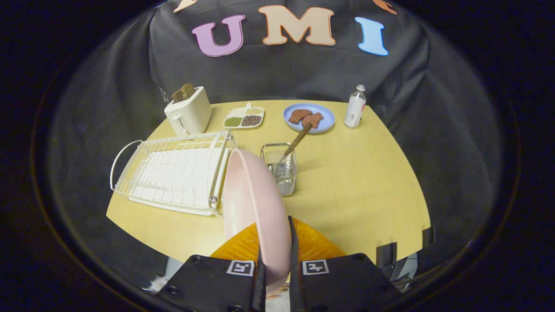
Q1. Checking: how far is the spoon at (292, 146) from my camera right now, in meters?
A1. About 0.322 meters.

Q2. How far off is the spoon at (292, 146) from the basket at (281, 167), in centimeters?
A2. About 8.1 centimeters.

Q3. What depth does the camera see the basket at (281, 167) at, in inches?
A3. About 14.8 inches.

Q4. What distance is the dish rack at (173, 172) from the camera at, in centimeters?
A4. About 39.5 centimeters.

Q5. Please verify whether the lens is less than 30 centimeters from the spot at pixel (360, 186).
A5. No.

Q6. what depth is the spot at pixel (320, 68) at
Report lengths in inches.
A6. About 24.7 inches.

